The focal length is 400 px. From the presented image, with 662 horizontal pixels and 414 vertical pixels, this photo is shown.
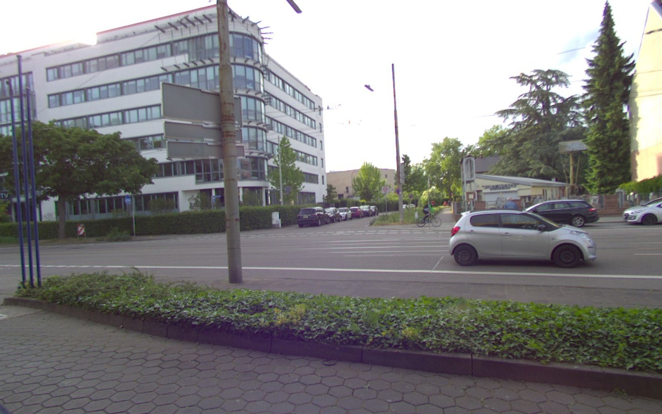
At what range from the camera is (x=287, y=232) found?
1197 inches

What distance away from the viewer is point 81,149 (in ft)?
94.3

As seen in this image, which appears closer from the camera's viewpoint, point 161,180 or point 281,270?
point 281,270

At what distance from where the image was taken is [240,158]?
979 cm

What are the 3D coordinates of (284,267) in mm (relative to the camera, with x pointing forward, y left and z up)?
(12146, 1416, -1797)

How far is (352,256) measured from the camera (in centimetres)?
1375

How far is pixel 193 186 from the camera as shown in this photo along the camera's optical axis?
4157cm

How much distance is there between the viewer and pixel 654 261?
998 cm

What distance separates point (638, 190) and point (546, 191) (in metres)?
13.4

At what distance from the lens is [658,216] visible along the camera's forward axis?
71.3 feet

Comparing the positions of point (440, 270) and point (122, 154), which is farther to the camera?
point (122, 154)

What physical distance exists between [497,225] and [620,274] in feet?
9.69

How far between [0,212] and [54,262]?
3263 centimetres

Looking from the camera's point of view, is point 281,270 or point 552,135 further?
point 552,135

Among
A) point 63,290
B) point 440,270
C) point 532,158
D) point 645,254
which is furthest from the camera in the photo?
point 532,158

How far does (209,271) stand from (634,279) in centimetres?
1068

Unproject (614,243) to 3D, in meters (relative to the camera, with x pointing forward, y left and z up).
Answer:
(13.62, -9.32, -1.19)

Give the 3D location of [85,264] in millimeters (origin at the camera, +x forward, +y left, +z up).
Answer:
(15643, 9780, -2238)

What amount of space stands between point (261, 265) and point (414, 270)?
16.1 feet

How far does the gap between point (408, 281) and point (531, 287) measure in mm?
2626

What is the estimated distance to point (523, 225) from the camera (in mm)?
10341

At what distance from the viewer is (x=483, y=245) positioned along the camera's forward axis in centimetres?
1058

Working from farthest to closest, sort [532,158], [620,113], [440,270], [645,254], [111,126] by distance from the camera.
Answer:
1. [532,158]
2. [111,126]
3. [620,113]
4. [645,254]
5. [440,270]
